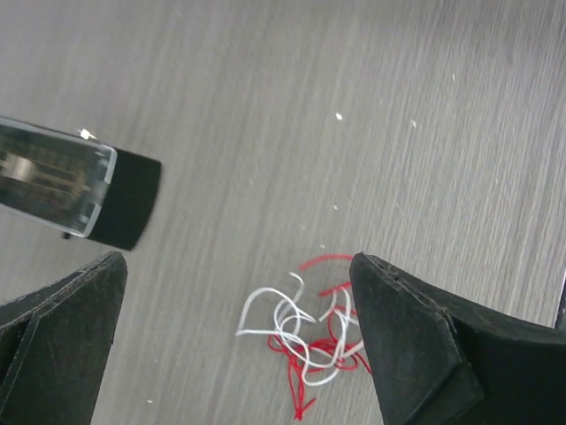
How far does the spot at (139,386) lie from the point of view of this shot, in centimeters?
34.0 centimeters
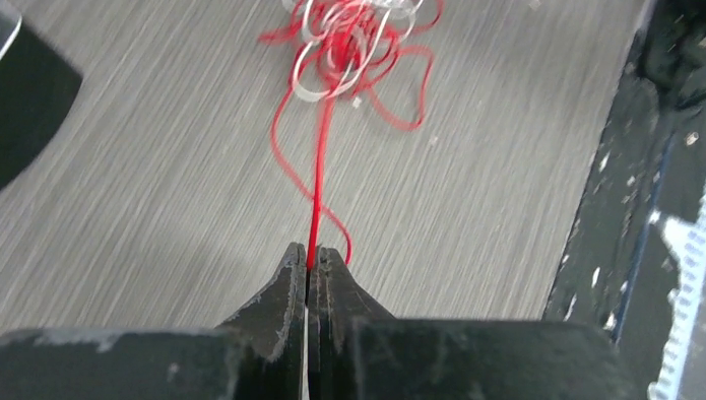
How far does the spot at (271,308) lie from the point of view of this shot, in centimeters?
8.8 centimeters
